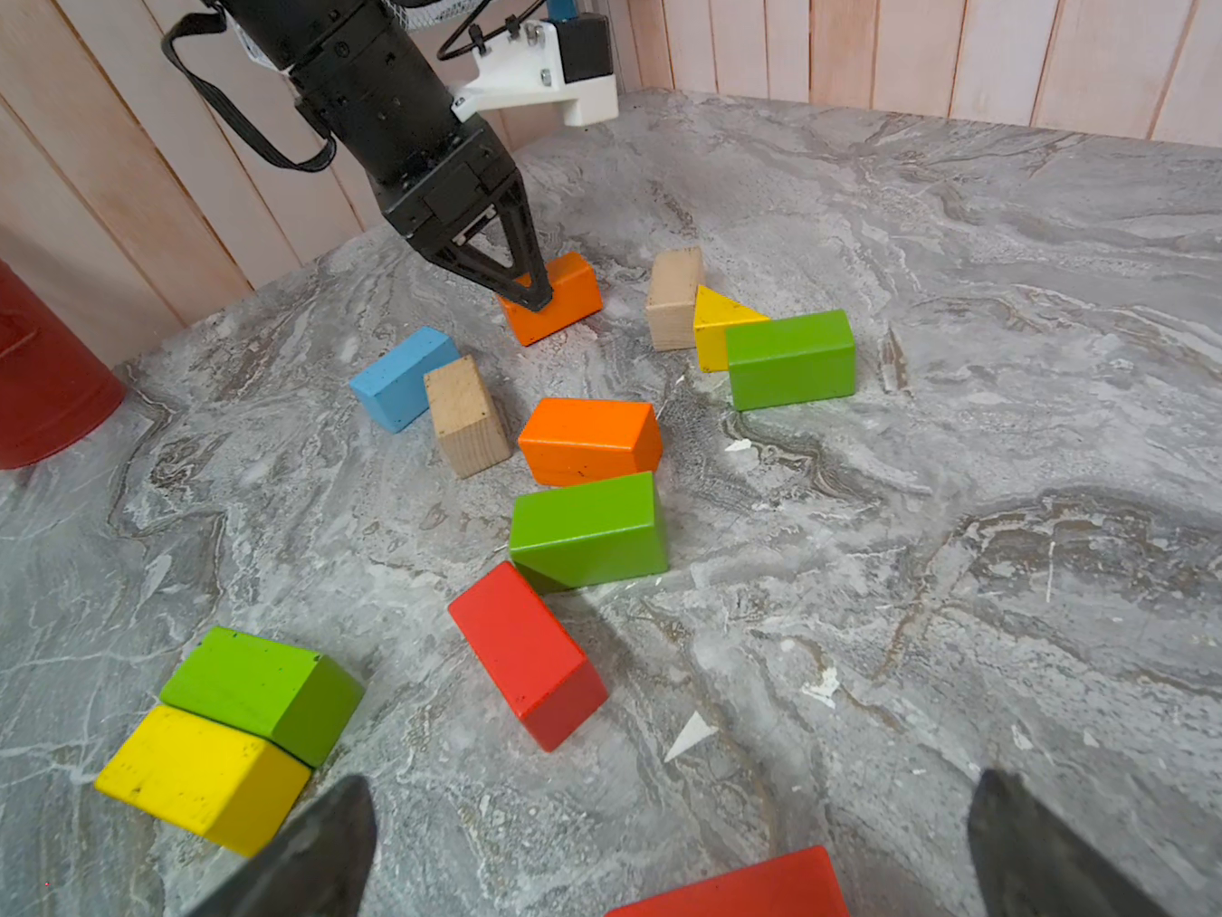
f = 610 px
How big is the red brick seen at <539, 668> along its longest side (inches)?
It's about 2.5 in long.
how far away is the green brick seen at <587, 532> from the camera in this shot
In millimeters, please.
239 mm or so.
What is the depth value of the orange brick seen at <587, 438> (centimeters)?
About 27.6 cm from the camera.
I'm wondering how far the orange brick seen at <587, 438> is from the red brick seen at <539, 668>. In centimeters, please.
It's about 10.3 cm.
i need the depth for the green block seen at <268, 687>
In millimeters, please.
About 220 mm.
